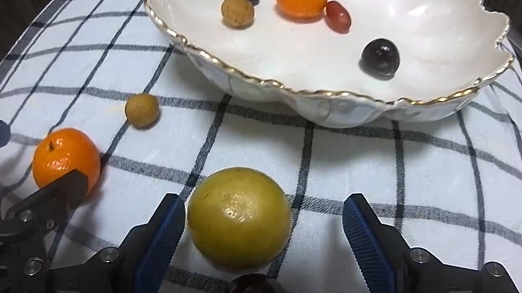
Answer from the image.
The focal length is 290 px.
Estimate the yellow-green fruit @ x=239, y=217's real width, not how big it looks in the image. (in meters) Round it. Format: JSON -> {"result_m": 0.04}
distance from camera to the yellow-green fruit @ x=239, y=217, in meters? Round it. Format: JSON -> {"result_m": 0.11}
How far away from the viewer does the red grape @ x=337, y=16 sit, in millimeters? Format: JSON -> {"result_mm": 221}
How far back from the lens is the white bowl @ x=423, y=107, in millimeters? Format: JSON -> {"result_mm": 117}
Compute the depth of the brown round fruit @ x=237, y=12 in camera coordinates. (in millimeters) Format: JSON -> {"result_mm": 218}
